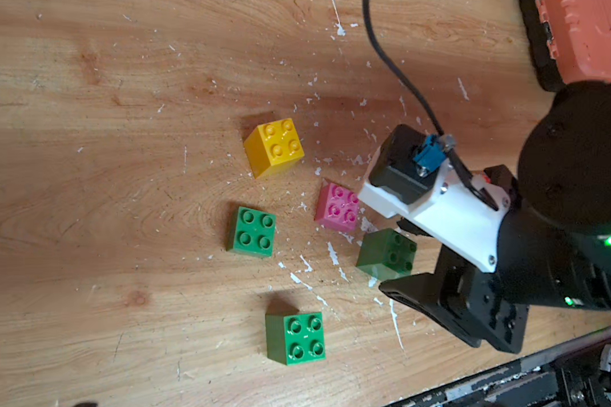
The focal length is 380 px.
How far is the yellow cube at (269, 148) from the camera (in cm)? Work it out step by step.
Actual size ≈ 4.5 cm
Edges: (247, 156), (298, 139)
Size in the image = √((298 − 247)² + (156 − 139)²) = 54 px
Distance = focal length × actual size ÷ size in the image = 380 × 4.5 ÷ 54 = 31.7 cm
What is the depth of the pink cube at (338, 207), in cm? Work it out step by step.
Actual size ≈ 3.4 cm
Edges: (332, 228), (344, 188)
Size in the image = √((344 − 332)² + (228 − 188)²) = 42 px
Distance = focal length × actual size ÷ size in the image = 380 × 3.4 ÷ 42 = 30.8 cm
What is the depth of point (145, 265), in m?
0.277
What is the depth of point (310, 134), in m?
0.358
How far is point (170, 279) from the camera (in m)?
0.282
